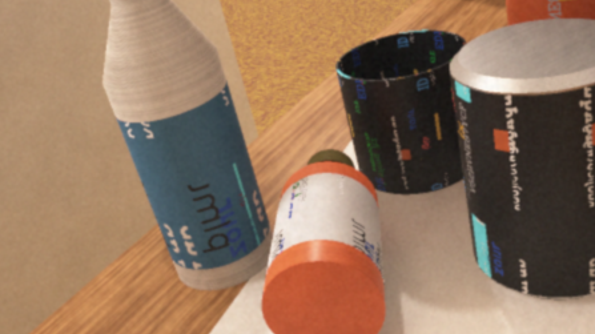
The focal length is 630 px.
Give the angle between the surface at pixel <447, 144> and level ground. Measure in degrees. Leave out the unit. 89
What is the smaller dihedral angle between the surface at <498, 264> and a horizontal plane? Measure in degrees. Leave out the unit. 90
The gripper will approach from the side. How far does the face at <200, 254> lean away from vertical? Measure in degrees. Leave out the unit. 0
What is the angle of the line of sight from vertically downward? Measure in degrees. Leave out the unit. 62
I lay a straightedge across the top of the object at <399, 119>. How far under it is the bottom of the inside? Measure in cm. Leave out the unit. 7.6
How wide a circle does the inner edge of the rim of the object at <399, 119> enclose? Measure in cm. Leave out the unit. 7.7
